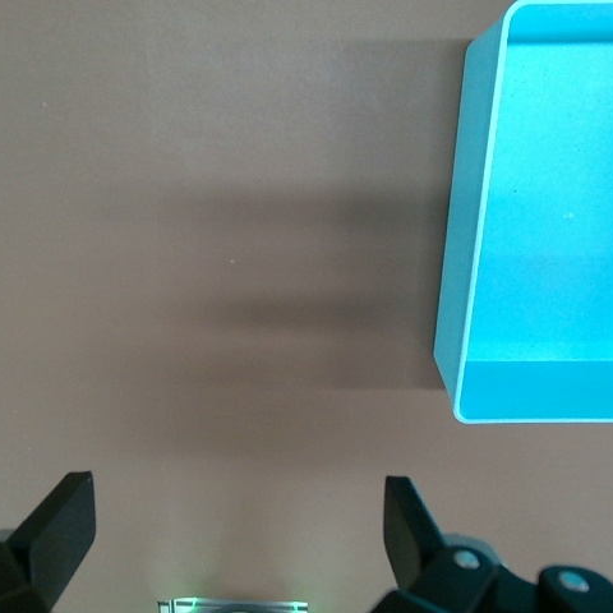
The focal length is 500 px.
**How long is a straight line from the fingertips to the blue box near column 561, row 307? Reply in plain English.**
The gap from the gripper tips to the blue box near column 561, row 307 is around 447 mm.

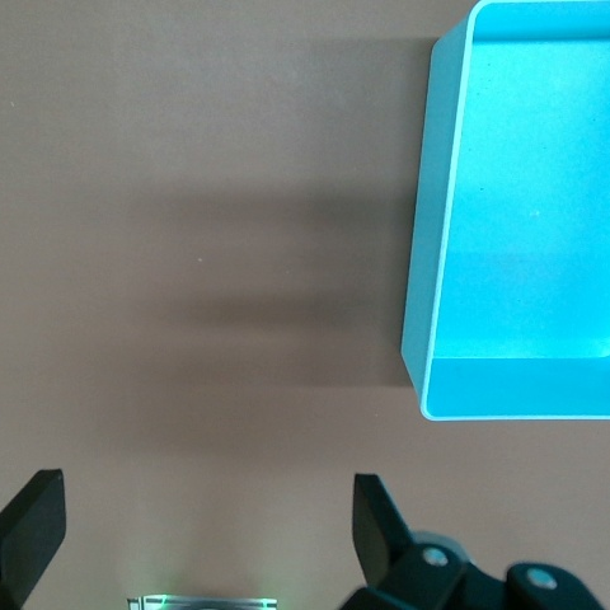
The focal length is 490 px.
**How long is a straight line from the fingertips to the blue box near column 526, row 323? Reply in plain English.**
The gap from the gripper tips to the blue box near column 526, row 323 is around 450 mm.

